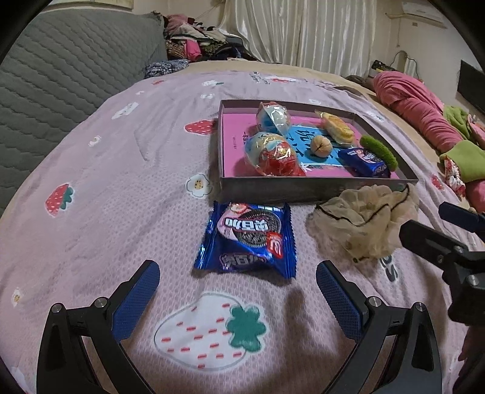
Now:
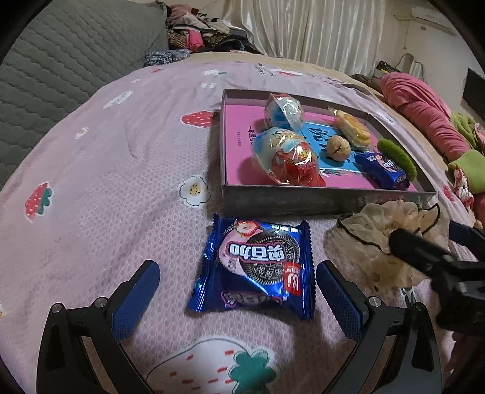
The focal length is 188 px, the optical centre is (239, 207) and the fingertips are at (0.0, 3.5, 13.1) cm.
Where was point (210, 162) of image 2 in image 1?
[211, 163]
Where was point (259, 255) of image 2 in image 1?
[248, 226]
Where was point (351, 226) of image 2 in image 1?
[327, 207]
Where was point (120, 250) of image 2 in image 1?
[140, 229]
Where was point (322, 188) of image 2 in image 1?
[299, 177]
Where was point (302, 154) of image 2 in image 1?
[282, 151]
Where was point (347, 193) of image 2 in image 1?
[325, 181]
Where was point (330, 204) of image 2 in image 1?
[310, 191]
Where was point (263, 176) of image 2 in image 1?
[253, 171]
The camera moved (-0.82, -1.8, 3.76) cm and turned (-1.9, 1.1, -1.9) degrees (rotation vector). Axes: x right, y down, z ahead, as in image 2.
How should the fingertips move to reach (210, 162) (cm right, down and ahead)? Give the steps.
In image 1: (211, 163)
Lens distortion: small
Corrected for the turn = (211, 163) rotated by (1.9, -1.1, 1.9) degrees = (209, 155)
Disparity in y = 155 - 162 = -7 px, too small to triangulate
Depth: about 18.7 cm
Right of the camera: about -3.0 cm
Down from the camera: about -4.6 cm
Offset = (right, down, depth) - fingertips = (-3.0, -4.6, 18.7) - (0.0, 3.5, 13.1) = (-3.0, -8.1, 5.6) cm
Would the fingertips close on that exact spot? no
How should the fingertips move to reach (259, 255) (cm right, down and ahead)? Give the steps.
In image 1: (248, 226)
Lens distortion: small
Corrected for the turn = (248, 226) rotated by (1.9, -1.1, 1.9) degrees = (244, 220)
Disparity in y = 220 - 255 = -35 px
Pixels from centre = 220 - 207 = 13 px
Depth = (focal length * move down - pixels from centre * move ahead) / disparity = (188 * (-1.8) - 13 * 3.76) / (-35) = (-338.4 - 48.88) / (-35) = -387.28 / (-35) = 11.1 cm
Right of the camera = (x - centre x) * depth / focal length = (259 - 239) * 11.1 / 188 = 1.2 cm
Down from the camera = (y - centre y) * depth / focal length = (255 - 207) * 11.1 / 188 = 2.8 cm
Offset = (right, down, depth) - fingertips = (1.2, 2.8, 11.1) - (0.0, 3.5, 13.1) = (1.2, -0.7, -2.0) cm
Would the fingertips close on that exact spot? maybe
